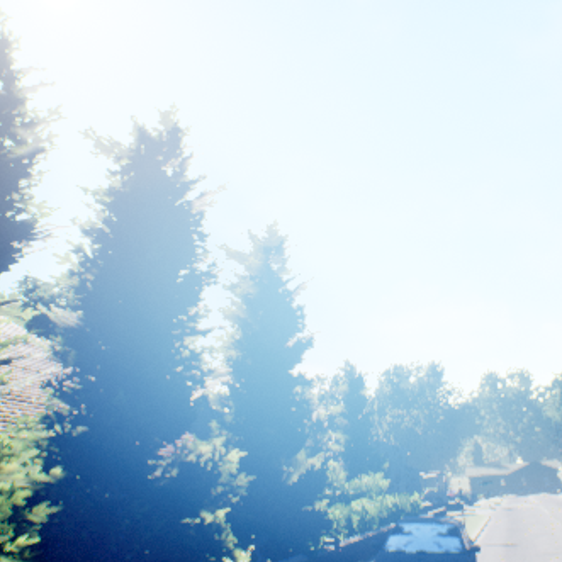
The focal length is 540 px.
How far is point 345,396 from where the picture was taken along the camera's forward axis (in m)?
62.4

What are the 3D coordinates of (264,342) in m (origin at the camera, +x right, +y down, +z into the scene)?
(-0.39, 1.86, 17.40)

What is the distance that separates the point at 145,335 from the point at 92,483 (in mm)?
2815

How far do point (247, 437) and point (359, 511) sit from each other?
9315 millimetres

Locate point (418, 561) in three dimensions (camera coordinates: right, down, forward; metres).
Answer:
(2.62, 5.18, 10.19)

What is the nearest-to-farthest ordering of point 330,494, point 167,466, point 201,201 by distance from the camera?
point 167,466, point 201,201, point 330,494

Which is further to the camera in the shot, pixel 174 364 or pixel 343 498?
pixel 343 498

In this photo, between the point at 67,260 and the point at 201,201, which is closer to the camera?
the point at 67,260

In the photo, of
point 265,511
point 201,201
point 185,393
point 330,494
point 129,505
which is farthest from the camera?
point 330,494

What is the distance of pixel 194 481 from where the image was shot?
10.6 meters

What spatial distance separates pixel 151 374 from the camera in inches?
455

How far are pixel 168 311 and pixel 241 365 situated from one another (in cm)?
564

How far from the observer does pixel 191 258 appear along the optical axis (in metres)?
12.5

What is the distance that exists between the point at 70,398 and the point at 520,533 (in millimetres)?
24165

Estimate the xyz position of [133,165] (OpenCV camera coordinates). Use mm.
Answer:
(-3270, -2687, 12971)

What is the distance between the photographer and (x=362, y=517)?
23.0 m

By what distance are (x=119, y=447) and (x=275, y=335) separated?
7.05 metres

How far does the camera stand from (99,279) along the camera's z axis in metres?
11.3

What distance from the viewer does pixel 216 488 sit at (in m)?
10.3

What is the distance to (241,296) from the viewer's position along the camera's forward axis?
18274 millimetres

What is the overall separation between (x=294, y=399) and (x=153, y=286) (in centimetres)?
672

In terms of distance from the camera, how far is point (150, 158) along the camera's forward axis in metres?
12.8
